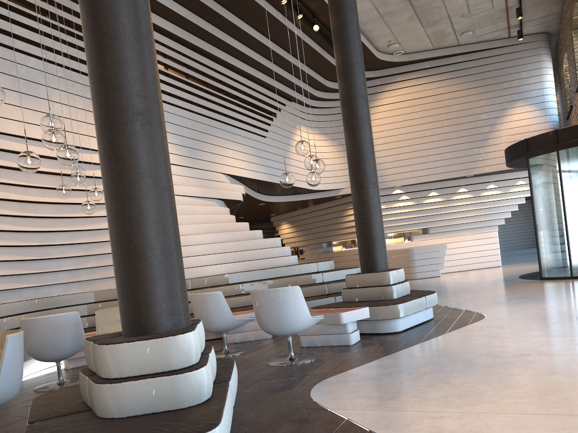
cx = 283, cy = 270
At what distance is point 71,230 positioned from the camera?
7051mm

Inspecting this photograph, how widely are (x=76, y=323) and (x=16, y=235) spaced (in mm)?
2024

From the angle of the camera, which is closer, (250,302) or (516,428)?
(516,428)

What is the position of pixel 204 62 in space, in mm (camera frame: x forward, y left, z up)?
(9785, 1546, 4094)

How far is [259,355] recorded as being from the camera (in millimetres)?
5530

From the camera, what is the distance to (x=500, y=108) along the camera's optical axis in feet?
44.1

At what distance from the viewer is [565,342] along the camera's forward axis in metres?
4.31

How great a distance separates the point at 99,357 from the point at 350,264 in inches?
553

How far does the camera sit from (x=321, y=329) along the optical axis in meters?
5.61

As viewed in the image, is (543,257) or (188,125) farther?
(543,257)

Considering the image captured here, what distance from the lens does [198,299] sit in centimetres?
566

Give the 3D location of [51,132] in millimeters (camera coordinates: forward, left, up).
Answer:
(3779, 1758, 1045)

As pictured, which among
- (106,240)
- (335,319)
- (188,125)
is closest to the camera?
(335,319)

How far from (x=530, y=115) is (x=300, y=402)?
12753 millimetres

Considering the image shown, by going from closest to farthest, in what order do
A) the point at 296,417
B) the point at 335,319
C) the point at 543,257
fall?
the point at 296,417 < the point at 335,319 < the point at 543,257

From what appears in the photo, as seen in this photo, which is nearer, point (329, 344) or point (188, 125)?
point (329, 344)

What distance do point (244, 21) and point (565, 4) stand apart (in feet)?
24.3

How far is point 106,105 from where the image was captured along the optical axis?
259 centimetres

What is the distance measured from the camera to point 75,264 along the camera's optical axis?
7.25m

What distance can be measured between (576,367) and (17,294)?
647 cm

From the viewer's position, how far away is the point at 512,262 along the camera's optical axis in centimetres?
1648

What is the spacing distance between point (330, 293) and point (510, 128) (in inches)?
342

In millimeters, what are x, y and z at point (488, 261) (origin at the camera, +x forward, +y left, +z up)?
(15395, -6351, 260)
